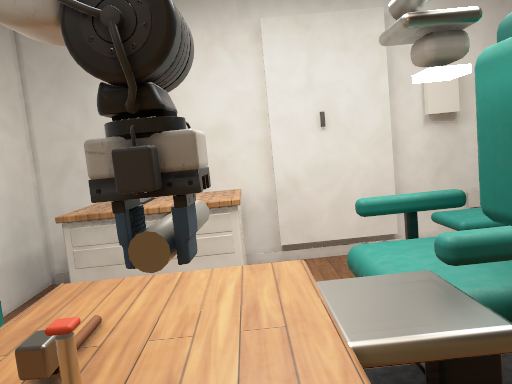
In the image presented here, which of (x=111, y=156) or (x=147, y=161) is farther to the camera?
(x=111, y=156)

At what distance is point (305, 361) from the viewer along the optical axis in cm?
64.5

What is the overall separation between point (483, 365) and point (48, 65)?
4064mm

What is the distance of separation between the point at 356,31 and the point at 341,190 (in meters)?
1.488

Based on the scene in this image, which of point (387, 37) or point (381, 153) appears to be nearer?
point (387, 37)

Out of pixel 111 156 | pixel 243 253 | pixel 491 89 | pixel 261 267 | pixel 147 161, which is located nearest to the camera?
pixel 147 161

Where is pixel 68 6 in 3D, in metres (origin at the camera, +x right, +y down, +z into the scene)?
(-0.142, -0.140, 0.303)

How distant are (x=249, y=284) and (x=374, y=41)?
3.351 m

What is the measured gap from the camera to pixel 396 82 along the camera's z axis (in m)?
3.882

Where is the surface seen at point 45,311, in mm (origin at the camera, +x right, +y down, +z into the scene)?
(-521, 296, 993)

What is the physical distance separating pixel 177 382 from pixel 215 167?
3354mm

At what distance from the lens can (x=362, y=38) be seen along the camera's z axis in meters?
3.736

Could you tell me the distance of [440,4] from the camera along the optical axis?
3820 millimetres

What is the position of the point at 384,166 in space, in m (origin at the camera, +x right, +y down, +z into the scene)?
(1.236, -0.245, 3.860)

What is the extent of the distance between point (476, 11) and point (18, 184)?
3684 millimetres

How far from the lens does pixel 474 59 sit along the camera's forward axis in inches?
152.72

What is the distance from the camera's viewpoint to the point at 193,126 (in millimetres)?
3876

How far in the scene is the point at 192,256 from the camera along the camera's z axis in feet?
1.181

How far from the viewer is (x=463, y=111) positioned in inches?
154.57

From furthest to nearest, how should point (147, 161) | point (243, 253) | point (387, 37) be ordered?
point (243, 253), point (387, 37), point (147, 161)

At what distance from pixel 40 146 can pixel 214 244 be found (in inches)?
82.56

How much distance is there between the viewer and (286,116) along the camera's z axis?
3790 millimetres

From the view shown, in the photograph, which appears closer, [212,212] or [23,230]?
[212,212]
